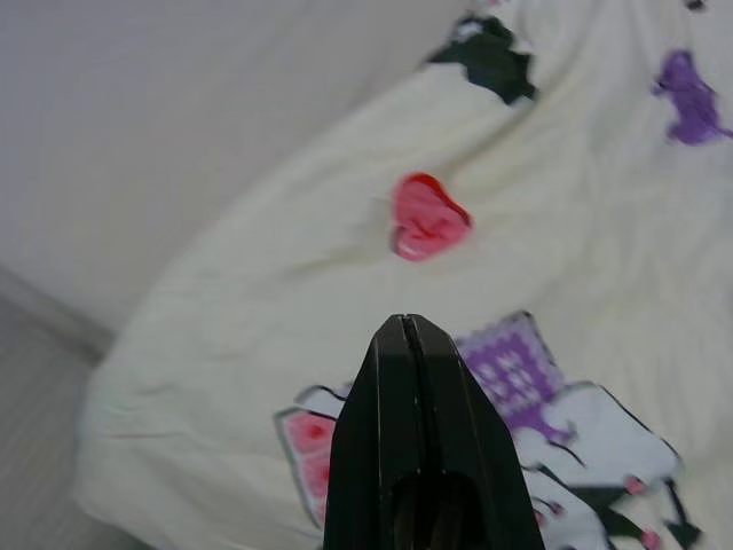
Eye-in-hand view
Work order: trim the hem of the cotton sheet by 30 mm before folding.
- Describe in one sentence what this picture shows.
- A gripper points over a pale, rumpled cloth decorated with colourful cartoon-like prints, with a plain light surface behind it.
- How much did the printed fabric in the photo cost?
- The photo can't show what the fabric cost, so I can't tell.
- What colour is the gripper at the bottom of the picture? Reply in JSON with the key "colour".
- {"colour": "black"}
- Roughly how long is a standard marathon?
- About 42.2 kilometres
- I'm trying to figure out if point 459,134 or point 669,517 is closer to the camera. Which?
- Point 669,517
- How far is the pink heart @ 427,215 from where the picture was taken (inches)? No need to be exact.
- Approximately 14 inches
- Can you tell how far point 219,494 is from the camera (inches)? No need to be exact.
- Approximately 12 inches
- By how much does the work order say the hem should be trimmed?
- The work order says to trim the hem by 30 mm.
